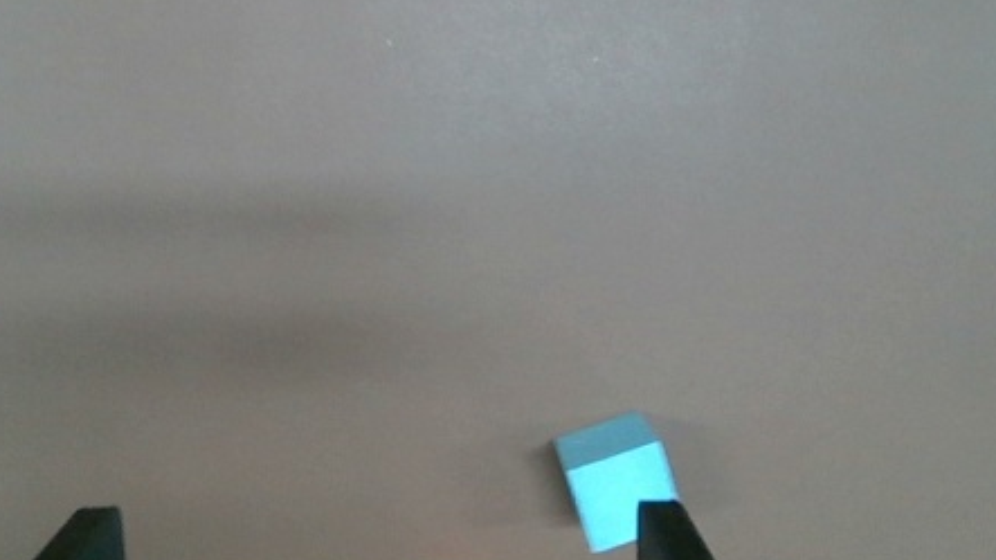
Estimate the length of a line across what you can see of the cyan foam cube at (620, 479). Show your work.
Physical span: about 6.3 cm
Edges: (574, 496), (667, 464)
Span in pixels = sqrt((667 - 574)^2 + (496 - 464)^2) = 98 px
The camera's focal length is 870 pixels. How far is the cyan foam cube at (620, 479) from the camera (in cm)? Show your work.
Distance = focal length * physical span / span in pixels = 870 * 6.3 / 98 = 55.9 cm
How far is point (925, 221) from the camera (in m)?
0.595
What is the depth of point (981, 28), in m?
0.581
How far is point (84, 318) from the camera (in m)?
0.587
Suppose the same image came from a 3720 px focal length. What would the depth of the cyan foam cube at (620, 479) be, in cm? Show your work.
Distance = focal length * physical span / span in pixels = 3720 * 6.3 / 98 = 239.1 cm
